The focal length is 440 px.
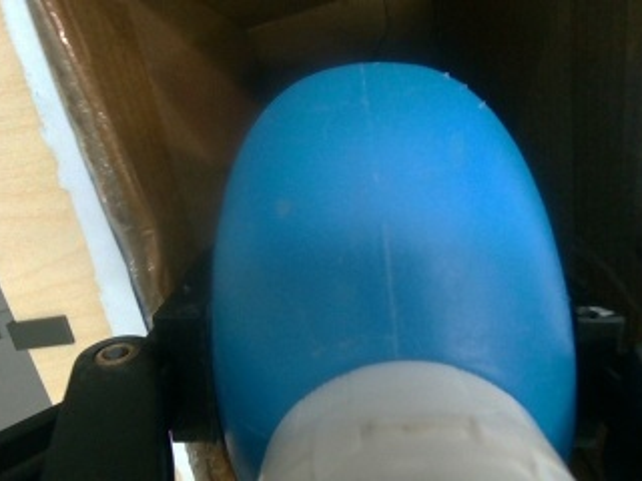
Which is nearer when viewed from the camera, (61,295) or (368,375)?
(368,375)

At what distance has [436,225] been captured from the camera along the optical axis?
6.7cm

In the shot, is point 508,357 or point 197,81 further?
point 197,81

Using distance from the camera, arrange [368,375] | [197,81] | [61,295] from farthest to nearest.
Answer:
[61,295] → [197,81] → [368,375]

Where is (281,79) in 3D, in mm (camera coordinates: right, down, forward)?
(-20, -85, 228)

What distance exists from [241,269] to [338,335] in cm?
1.9

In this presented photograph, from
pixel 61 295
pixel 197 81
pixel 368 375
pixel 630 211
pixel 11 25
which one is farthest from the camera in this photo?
pixel 61 295

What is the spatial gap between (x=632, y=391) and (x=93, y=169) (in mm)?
95

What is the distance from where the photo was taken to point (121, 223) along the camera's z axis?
0.081 m

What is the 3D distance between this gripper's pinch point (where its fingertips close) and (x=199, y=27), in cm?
9.3

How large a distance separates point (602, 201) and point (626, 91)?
23 mm

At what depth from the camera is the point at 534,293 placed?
6.9cm

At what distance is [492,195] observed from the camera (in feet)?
0.233

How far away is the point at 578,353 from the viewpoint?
0.076 meters

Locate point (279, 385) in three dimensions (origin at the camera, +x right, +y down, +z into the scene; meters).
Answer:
(-0.006, 0.022, 0.065)

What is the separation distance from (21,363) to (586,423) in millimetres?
1318

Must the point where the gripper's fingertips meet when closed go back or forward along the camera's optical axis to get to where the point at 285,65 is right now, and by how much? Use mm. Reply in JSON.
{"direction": "forward", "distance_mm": 112}

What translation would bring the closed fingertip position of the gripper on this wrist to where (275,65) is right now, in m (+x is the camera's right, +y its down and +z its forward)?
(-0.034, -0.098, 0.112)

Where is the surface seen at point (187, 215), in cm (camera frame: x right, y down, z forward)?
(-2.7, -0.5, 8.8)

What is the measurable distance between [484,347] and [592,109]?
59 millimetres

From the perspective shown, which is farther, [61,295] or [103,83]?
[61,295]

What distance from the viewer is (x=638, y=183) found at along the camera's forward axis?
7.7cm

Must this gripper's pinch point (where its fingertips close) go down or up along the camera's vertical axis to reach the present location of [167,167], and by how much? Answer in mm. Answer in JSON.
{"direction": "up", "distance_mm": 24}

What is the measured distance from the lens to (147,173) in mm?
88

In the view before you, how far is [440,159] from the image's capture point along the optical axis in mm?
71

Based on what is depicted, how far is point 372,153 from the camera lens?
0.234 feet

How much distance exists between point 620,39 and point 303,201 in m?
0.063
